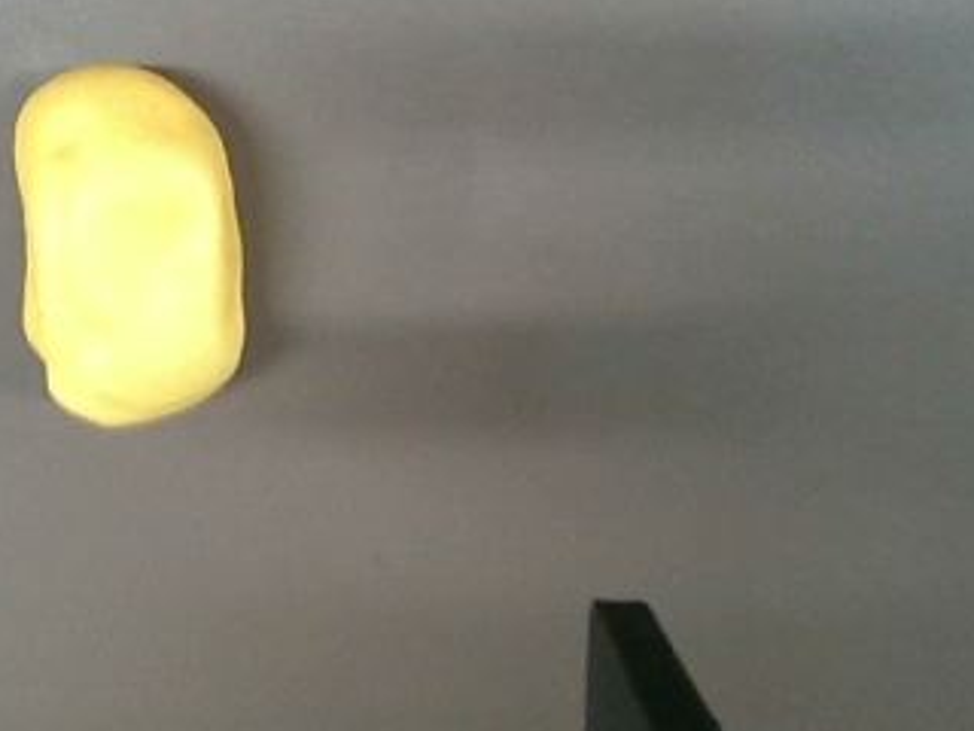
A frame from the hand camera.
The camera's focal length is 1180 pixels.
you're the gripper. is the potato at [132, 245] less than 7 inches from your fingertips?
yes
